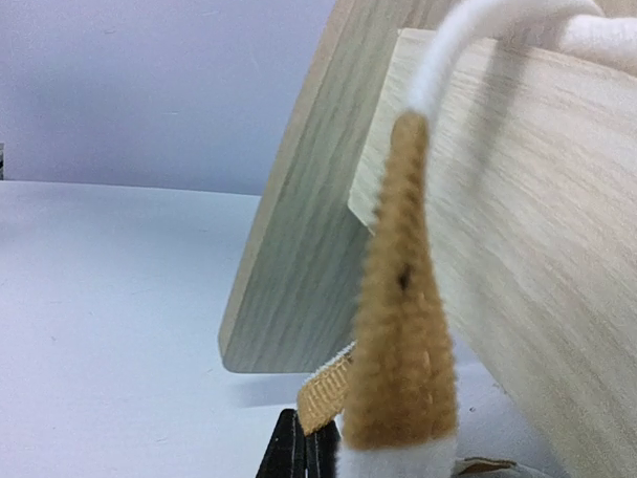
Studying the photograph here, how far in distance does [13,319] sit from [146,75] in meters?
0.29

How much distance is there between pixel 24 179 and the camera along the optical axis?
31.1 centimetres

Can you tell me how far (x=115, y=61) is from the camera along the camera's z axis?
30.7cm

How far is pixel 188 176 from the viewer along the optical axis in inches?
16.04

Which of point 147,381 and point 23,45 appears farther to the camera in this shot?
point 23,45

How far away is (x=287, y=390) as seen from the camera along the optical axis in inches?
6.41

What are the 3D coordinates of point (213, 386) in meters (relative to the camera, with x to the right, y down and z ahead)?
(-0.048, 0.068, 0.152)

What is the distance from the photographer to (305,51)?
15.76 inches

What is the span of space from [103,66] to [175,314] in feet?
0.95

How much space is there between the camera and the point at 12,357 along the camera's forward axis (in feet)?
0.39

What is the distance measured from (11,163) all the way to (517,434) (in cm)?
51.8

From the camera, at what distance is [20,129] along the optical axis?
0.939 ft

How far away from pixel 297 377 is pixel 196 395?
0.05 meters

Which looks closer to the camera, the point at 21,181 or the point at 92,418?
the point at 92,418

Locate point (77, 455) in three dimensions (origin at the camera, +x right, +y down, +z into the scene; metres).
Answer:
(-0.088, 0.080, 0.095)

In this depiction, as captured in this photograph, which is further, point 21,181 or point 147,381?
point 21,181

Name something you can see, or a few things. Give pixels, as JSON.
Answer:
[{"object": "side rail", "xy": [549, 229]}, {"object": "tan woven tag", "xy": [329, 392]}]

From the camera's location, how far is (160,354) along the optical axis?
0.16m
